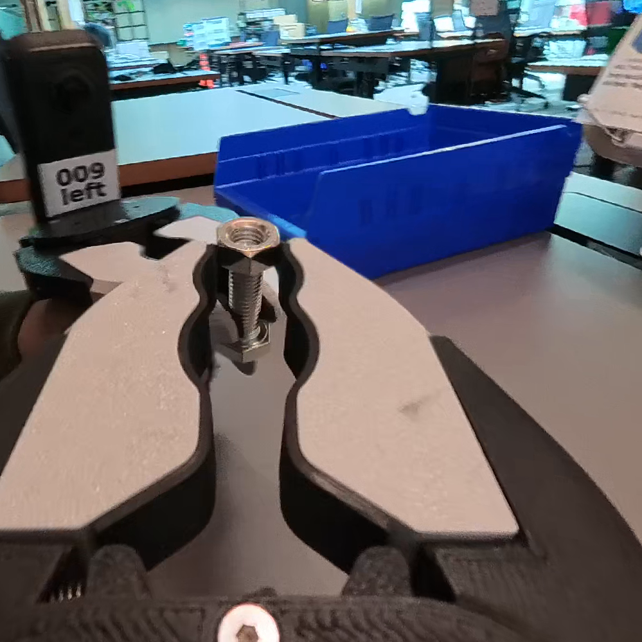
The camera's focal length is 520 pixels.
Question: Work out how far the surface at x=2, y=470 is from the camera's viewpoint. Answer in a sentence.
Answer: The surface at x=2, y=470 is at a depth of 2.6 in.

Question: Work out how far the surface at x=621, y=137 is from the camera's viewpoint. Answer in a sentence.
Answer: The surface at x=621, y=137 is at a depth of 15.9 in.

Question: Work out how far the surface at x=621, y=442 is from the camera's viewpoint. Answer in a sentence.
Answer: The surface at x=621, y=442 is at a depth of 11.2 in.

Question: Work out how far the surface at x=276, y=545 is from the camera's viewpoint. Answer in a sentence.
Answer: The surface at x=276, y=545 is at a depth of 8.9 in.

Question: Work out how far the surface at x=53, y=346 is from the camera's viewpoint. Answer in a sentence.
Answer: The surface at x=53, y=346 is at a depth of 3.4 in.

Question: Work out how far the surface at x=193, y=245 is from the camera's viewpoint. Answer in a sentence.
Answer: The surface at x=193, y=245 is at a depth of 4.6 in.

